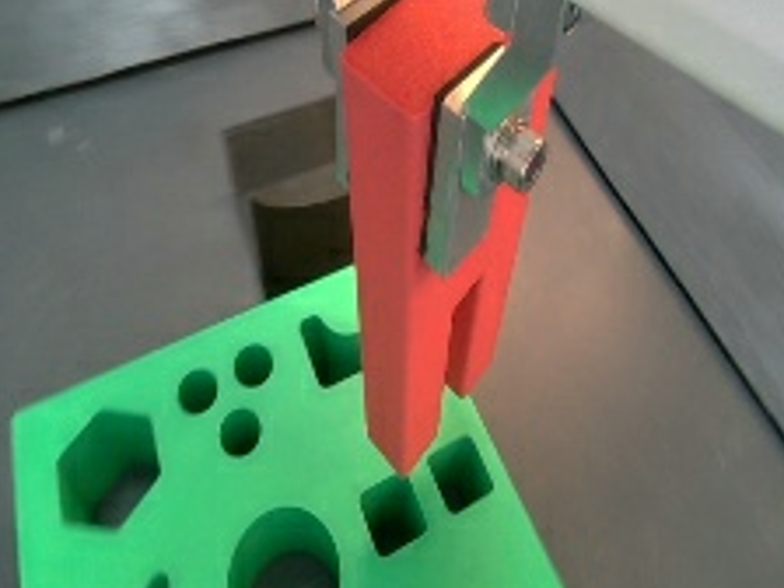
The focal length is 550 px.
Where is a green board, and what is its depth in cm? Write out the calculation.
Location: (159, 495)
Edge pixels: (19, 510), (523, 510)
Apparent size = 523 − 19 = 504 px
Actual size ≈ 24.9 cm
Distance from the camera = focal length × actual size / apparent size = 550 × 24.9 / 504 = 27.2 cm
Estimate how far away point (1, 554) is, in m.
0.303
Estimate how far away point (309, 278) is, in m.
0.387
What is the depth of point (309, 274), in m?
0.385
